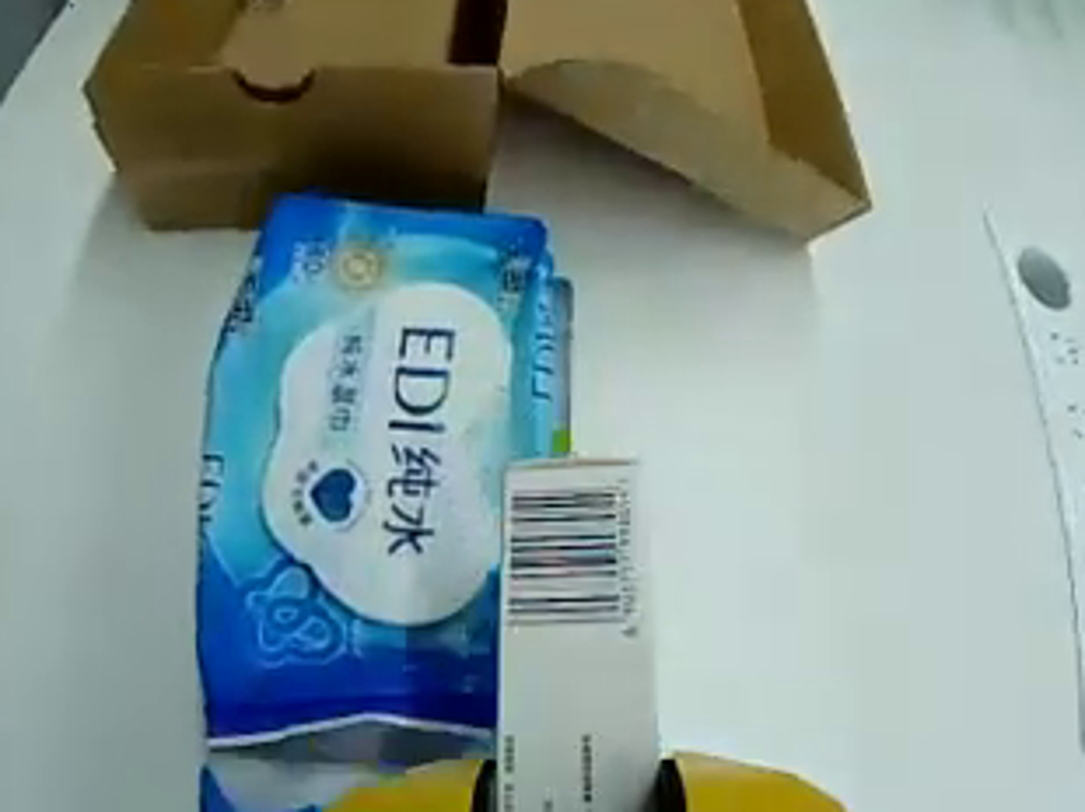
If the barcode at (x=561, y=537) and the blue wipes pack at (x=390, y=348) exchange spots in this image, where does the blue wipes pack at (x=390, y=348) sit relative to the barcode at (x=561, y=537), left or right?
Right
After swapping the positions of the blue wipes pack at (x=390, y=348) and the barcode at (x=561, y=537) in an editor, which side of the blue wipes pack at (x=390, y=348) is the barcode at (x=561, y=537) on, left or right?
Left
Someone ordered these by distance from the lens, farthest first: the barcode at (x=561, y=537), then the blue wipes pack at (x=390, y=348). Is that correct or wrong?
Wrong
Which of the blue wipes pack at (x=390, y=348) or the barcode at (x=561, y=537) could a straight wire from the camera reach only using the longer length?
The blue wipes pack
